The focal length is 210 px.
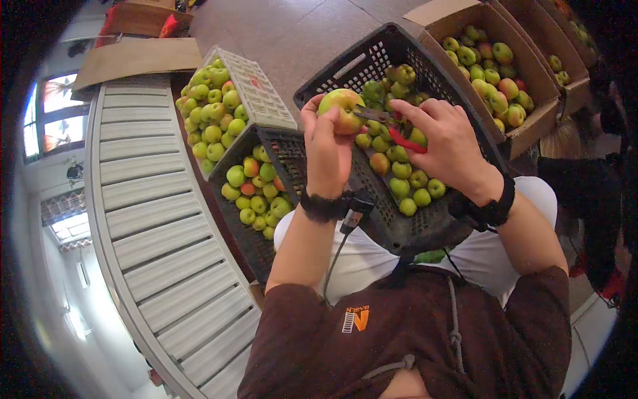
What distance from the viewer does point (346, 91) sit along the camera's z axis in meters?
0.237

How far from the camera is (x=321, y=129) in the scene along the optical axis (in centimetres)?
22.4

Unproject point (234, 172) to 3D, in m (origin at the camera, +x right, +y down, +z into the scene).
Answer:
(-0.343, -0.113, 0.707)

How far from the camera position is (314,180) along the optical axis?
0.840 feet

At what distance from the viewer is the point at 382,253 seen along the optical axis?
0.432m

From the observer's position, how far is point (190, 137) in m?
0.709

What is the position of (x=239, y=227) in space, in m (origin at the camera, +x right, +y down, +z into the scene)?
(-0.350, 0.098, 0.772)

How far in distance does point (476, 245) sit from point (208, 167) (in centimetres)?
92.4

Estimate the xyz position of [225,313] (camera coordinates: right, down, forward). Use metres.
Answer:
(-0.426, 0.469, 0.696)

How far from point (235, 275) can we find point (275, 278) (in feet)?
2.302

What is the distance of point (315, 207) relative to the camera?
277 mm

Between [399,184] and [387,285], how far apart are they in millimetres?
399

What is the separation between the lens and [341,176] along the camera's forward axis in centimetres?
27.1

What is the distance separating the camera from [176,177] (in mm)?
938

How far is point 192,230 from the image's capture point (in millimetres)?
799
